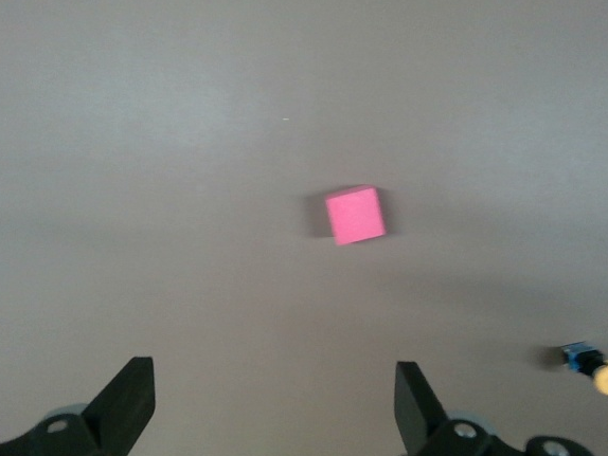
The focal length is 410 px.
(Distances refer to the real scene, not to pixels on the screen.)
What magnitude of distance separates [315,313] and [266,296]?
7.3 cm

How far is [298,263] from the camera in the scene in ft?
1.877

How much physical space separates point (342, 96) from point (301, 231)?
185 millimetres

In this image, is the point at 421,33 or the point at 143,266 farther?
the point at 143,266

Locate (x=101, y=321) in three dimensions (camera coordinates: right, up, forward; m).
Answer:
(-0.299, -0.137, 0.599)

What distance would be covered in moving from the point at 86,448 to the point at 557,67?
0.616 m

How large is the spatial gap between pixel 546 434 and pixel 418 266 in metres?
0.320

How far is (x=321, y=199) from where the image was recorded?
1.824 feet

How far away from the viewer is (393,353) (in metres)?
0.588

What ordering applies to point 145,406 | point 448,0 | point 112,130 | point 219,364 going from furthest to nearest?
point 219,364 → point 112,130 → point 448,0 → point 145,406

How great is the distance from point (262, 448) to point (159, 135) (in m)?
0.485

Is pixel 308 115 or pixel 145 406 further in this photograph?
pixel 308 115

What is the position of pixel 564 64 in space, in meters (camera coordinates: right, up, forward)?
(0.327, 0.207, 0.514)

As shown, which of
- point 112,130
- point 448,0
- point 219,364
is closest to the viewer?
point 448,0

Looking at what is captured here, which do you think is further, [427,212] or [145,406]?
[427,212]

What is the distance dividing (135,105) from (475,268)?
51.0 cm

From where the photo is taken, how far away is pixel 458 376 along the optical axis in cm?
58.9

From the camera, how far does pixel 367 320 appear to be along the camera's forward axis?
1.907ft

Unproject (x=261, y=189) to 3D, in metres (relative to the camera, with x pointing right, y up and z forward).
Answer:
(-0.058, 0.052, 0.557)

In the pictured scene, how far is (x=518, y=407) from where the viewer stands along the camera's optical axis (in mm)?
593

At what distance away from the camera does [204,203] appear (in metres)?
0.563

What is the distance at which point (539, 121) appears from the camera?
0.527m

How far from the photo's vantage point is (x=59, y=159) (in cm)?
56.1
